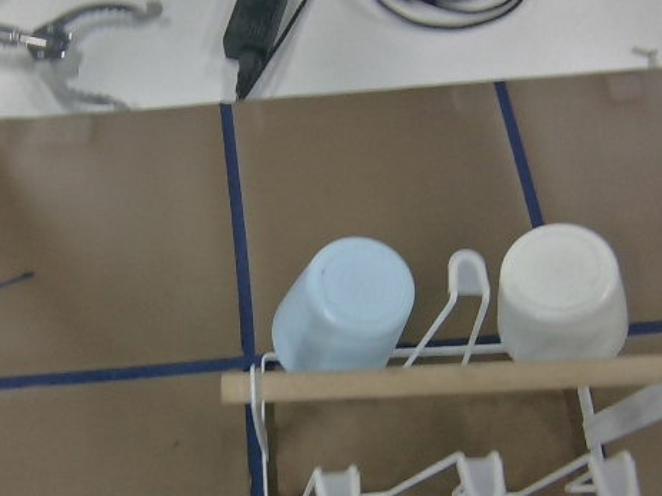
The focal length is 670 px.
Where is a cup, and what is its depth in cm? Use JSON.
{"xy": [342, 312], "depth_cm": 33.3}
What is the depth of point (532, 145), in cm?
54.9
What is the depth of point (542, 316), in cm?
34.5
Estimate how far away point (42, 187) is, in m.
0.54
